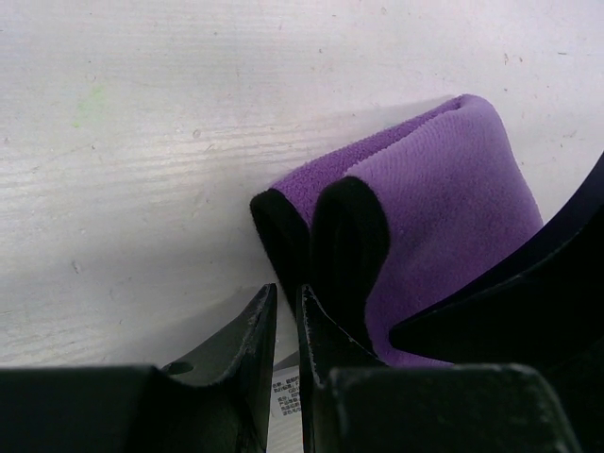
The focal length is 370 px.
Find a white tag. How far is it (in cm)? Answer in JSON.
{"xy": [286, 405], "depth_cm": 16.7}
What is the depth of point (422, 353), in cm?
15.9
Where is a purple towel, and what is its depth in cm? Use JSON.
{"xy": [420, 217], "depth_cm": 13.7}
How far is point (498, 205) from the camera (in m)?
0.160
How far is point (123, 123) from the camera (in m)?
0.139
